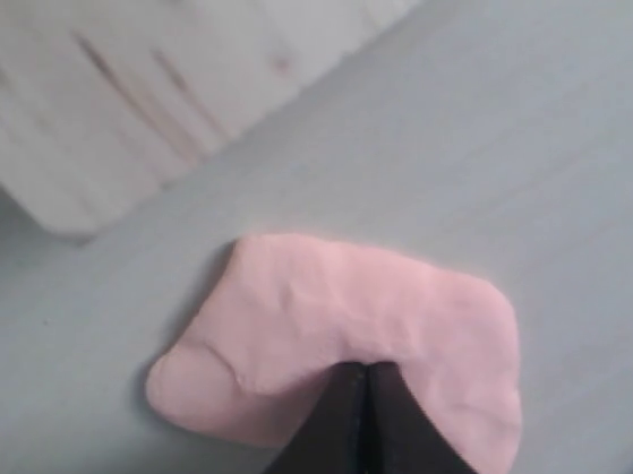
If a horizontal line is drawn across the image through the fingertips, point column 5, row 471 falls below it.
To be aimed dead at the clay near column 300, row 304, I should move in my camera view up.
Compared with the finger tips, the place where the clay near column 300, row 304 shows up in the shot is higher.
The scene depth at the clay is 11 centimeters.
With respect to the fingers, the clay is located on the left.
